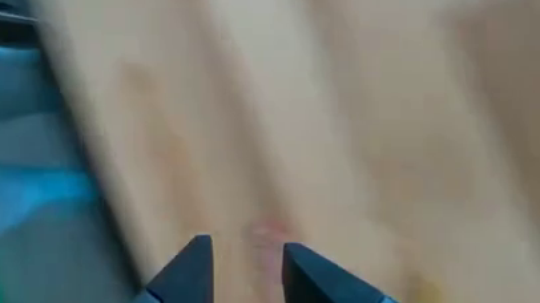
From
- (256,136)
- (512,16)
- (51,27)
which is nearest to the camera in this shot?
(512,16)

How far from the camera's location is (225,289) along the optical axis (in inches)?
9.06

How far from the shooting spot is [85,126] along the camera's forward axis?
0.253m

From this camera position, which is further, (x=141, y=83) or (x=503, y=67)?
(x=141, y=83)

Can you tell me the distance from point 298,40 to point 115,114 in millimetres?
114

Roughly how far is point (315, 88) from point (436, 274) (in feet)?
0.322

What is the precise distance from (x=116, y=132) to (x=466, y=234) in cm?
18.6

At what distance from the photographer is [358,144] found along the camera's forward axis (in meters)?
0.201

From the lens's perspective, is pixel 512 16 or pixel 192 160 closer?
pixel 512 16

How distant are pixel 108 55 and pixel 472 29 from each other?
18.1 cm

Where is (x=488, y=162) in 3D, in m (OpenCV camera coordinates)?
(0.087, 0.005, 0.185)

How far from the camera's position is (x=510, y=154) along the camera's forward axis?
0.182 metres

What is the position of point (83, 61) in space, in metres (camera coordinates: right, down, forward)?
(-0.111, -0.054, 0.249)

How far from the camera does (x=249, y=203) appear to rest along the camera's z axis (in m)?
0.221

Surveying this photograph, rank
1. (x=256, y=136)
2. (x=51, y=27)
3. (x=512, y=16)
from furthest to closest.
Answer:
(x=51, y=27) → (x=256, y=136) → (x=512, y=16)

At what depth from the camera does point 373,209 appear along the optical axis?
20.1 centimetres

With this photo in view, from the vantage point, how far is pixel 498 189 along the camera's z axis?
18.5 centimetres

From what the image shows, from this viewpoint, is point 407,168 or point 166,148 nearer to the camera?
point 407,168

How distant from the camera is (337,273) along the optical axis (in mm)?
86

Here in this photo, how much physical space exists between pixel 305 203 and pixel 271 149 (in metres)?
0.031

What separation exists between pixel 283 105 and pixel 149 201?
0.314 feet

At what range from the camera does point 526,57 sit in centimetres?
17.8

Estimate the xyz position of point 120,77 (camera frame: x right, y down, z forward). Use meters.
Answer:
(-0.085, -0.042, 0.241)
